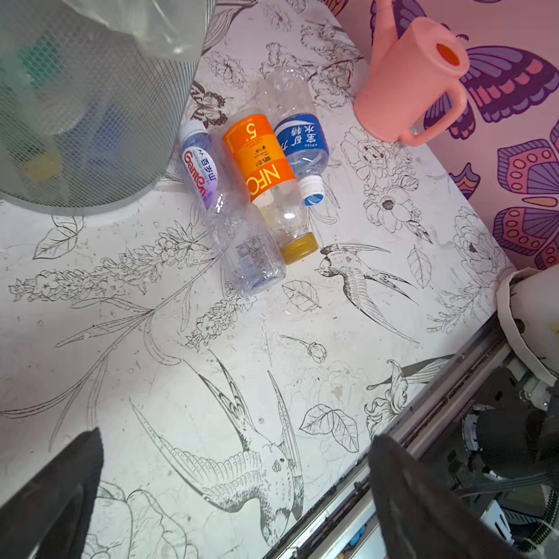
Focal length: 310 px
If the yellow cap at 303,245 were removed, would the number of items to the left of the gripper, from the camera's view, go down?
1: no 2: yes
1
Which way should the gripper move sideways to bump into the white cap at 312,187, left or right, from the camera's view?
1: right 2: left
1
